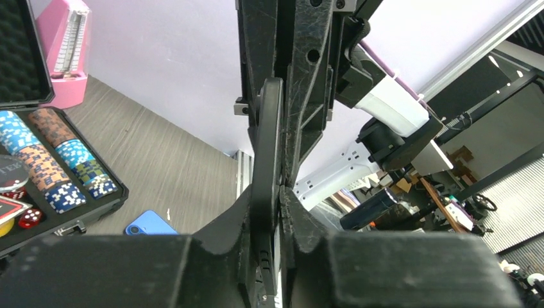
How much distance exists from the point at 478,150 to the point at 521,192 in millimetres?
1379

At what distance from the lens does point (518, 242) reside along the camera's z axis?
9.647 feet

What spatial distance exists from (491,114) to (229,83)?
198.45 inches

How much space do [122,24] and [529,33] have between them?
394.7 cm

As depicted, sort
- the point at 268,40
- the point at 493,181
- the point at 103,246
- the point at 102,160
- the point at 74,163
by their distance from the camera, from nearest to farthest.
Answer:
the point at 103,246 < the point at 268,40 < the point at 74,163 < the point at 102,160 < the point at 493,181

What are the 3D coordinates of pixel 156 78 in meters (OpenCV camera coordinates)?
(-0.295, -0.195, 0.707)

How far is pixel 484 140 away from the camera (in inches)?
168.08

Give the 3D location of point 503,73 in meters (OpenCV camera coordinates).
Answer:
(0.704, -0.247, 0.836)

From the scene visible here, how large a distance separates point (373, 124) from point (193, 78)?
1.514ft

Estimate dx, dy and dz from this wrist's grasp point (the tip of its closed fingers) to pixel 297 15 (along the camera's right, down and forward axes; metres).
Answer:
(0.018, -0.102, 0.016)

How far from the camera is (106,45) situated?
2.124 ft

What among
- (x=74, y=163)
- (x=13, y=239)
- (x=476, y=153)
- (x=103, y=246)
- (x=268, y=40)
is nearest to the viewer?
(x=103, y=246)

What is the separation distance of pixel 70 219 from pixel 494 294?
461 mm

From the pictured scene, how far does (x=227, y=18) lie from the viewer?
0.64 metres

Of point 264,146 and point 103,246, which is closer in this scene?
point 103,246

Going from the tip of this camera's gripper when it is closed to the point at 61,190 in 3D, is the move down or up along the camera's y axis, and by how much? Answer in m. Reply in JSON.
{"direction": "down", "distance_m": 0.030}

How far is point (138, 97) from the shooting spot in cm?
73.1

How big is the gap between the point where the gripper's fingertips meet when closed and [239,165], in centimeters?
68.7

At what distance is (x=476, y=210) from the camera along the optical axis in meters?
3.13

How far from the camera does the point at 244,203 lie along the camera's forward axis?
4.33 inches

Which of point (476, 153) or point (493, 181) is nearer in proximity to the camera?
point (493, 181)

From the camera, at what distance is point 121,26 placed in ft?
2.05

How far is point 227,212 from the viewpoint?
0.327 feet

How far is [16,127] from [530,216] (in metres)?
4.11

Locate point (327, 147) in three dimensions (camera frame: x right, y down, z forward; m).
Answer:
(0.178, -0.022, 0.891)

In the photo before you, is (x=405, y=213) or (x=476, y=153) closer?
(x=405, y=213)

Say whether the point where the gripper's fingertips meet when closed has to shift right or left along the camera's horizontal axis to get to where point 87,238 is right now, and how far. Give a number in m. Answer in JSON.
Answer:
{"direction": "left", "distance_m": 0.020}
